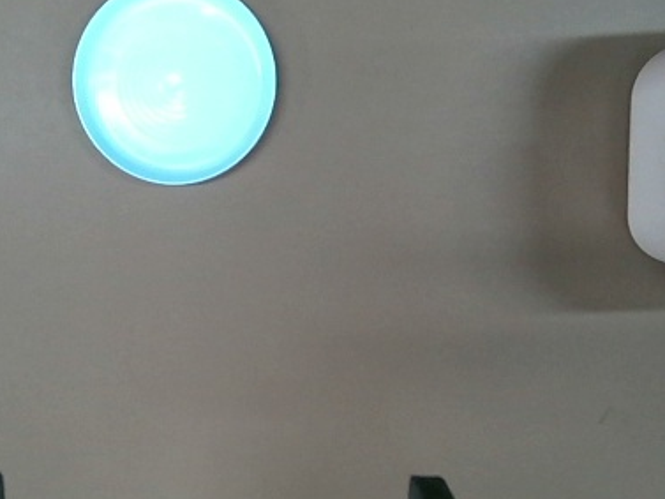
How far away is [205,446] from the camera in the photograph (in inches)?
26.49

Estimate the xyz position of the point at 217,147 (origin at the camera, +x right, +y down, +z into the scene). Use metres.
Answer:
(-0.108, -0.095, 0.630)

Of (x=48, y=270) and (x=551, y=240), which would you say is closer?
(x=48, y=270)

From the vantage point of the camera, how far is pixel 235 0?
0.607 metres

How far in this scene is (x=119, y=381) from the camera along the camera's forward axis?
65.5 centimetres

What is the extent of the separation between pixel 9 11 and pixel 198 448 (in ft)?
1.499

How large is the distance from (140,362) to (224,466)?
136 millimetres

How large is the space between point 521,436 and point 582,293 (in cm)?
15.4

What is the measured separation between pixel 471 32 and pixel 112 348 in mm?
453

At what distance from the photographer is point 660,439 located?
71.9 cm

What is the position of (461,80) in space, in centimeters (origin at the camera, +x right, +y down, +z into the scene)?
(11.7, -15.6, 65.2)

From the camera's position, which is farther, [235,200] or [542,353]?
[542,353]

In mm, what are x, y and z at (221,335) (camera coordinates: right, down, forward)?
(-109, 85, 660)

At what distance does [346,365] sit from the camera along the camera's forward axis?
0.676 meters

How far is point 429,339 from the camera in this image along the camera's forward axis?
68.1 cm

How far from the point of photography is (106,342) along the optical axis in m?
0.649

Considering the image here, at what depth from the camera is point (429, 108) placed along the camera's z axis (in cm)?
65.2

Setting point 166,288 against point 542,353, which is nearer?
point 166,288

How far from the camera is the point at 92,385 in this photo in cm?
65.3

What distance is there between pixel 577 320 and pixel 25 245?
0.540 metres

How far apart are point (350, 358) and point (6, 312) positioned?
0.340 meters
